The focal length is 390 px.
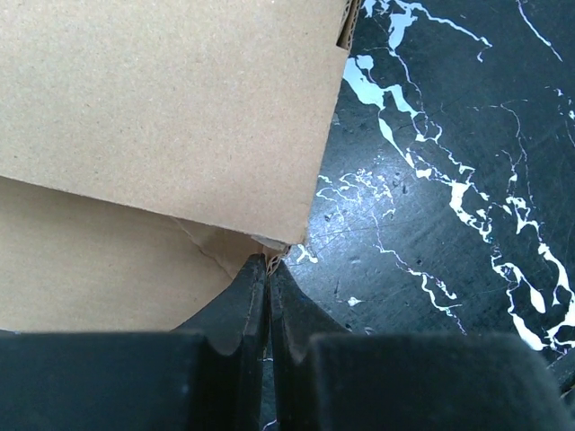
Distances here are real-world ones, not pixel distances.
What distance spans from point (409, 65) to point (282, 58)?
3.78 inches

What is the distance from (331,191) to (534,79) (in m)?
0.12

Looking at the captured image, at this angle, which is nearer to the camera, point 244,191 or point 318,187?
point 244,191

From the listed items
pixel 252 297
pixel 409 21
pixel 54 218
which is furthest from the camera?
pixel 409 21

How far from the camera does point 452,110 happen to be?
0.625 feet

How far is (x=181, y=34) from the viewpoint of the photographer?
0.11m

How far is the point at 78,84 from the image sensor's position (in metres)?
0.10

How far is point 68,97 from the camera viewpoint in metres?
0.10

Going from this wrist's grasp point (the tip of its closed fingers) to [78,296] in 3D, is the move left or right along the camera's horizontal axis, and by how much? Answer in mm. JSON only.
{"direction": "left", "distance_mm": 83}

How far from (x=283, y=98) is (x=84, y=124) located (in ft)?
0.19

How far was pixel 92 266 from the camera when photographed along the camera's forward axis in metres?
0.16

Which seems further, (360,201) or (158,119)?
(360,201)

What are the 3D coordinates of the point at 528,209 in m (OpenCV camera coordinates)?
(0.123, -0.003, 0.201)

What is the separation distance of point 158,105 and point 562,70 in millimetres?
201

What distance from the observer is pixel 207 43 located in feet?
0.36

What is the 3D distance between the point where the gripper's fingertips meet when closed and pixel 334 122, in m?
0.08

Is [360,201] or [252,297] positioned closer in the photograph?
[252,297]

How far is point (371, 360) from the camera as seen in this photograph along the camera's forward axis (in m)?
0.03

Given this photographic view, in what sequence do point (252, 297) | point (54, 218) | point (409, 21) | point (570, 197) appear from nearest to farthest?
point (252, 297) < point (54, 218) < point (409, 21) < point (570, 197)

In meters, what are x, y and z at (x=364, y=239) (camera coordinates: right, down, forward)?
(0.037, 0.011, 0.188)

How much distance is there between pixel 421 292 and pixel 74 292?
6.37 inches

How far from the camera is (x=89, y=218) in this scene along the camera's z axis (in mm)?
163

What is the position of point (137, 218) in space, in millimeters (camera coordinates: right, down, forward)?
(-65, 1, 166)

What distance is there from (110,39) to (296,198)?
69mm

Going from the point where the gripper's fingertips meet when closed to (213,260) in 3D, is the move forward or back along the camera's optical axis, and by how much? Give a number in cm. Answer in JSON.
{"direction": "forward", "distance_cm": 2.3}

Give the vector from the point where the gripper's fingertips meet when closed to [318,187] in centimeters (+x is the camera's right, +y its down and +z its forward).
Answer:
(2.2, -3.2, 3.3)

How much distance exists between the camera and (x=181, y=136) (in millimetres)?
111
